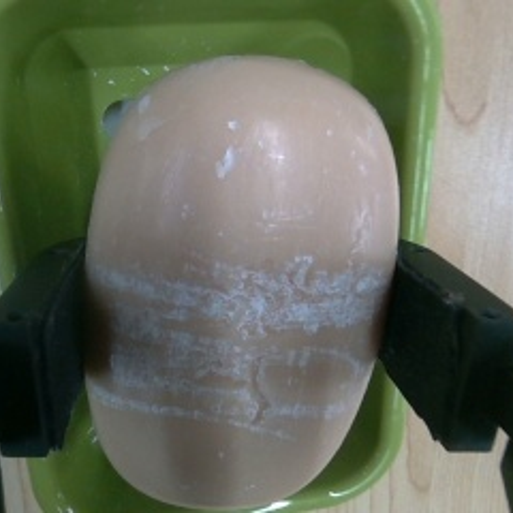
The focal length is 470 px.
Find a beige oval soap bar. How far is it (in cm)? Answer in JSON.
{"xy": [244, 227], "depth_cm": 6.6}
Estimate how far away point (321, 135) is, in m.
0.07
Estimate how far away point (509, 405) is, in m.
0.07
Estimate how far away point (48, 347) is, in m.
0.06
